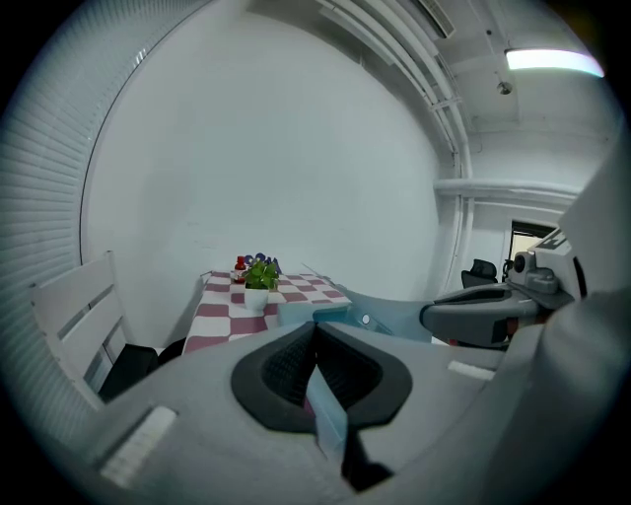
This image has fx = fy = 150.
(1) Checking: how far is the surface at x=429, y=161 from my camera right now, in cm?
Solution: 155.1 centimetres.
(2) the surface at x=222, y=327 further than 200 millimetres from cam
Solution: Yes.
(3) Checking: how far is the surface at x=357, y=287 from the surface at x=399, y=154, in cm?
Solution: 130.8 centimetres.
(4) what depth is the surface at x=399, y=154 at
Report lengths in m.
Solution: 1.165 metres.
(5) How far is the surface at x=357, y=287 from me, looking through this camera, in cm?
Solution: 111.9 centimetres.
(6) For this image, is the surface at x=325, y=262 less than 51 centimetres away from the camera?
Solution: No.
